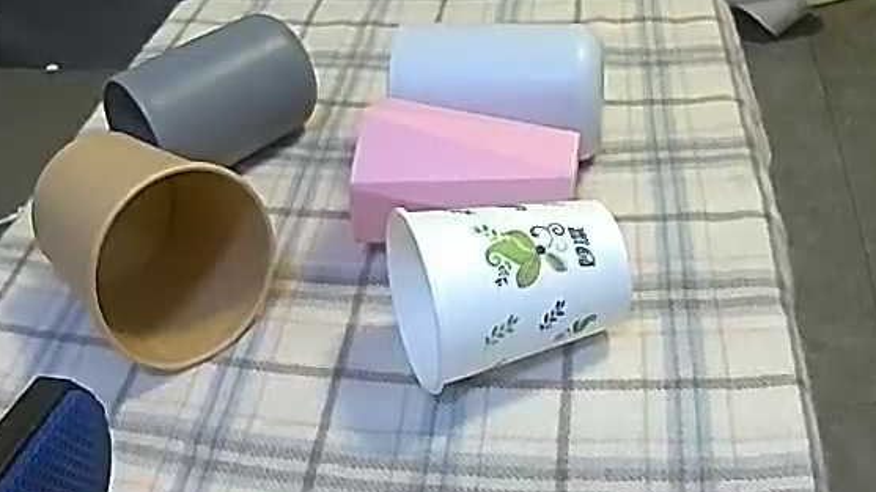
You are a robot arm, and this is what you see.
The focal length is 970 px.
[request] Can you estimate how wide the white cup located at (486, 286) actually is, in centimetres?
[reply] around 5.8 centimetres
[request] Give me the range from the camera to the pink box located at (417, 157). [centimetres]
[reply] around 41.9 centimetres
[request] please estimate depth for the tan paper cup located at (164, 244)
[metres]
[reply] around 0.448 metres
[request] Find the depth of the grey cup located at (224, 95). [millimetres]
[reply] around 486 millimetres
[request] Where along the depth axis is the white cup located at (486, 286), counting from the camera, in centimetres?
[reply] around 34.4 centimetres
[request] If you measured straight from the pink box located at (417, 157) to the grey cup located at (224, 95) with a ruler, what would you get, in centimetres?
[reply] around 13.1 centimetres
